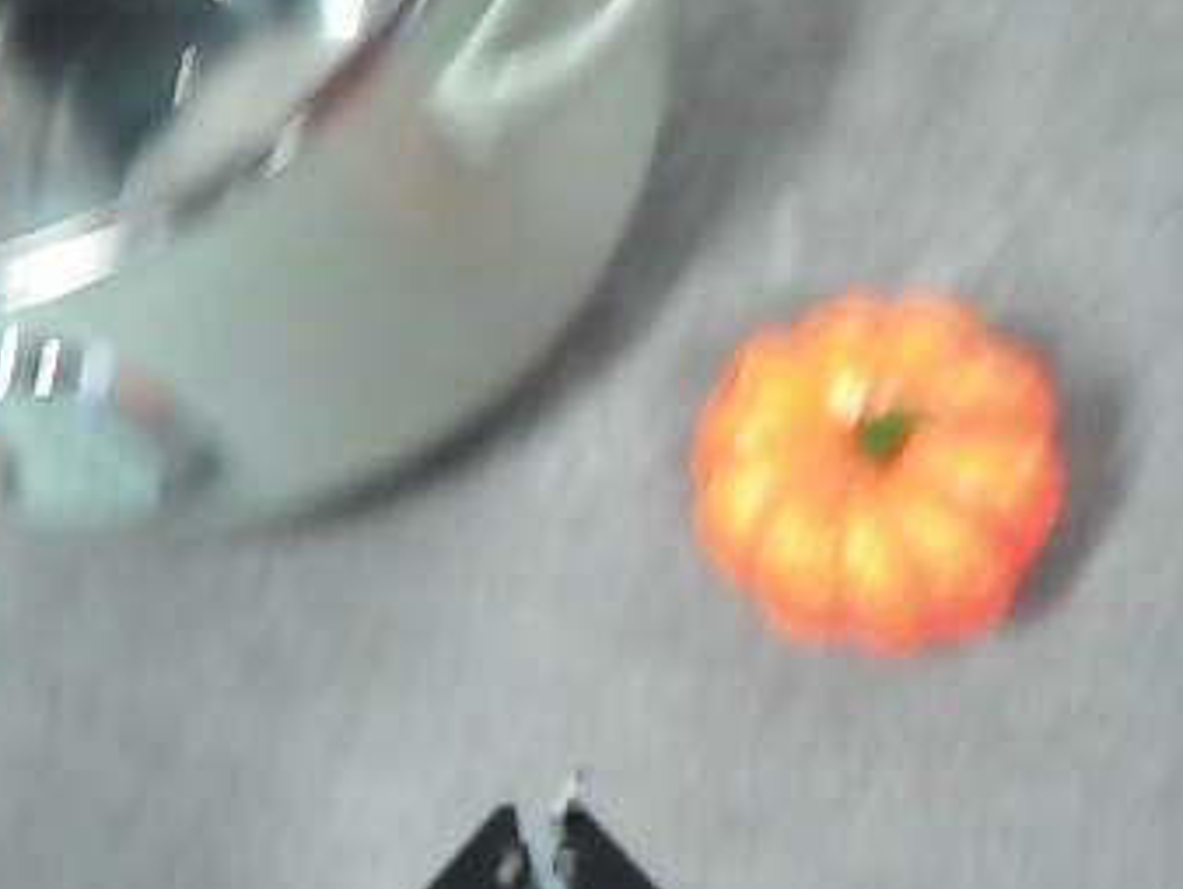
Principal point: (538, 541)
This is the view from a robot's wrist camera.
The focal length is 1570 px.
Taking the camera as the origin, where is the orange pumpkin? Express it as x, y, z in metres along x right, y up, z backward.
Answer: (0.073, 0.018, -0.342)
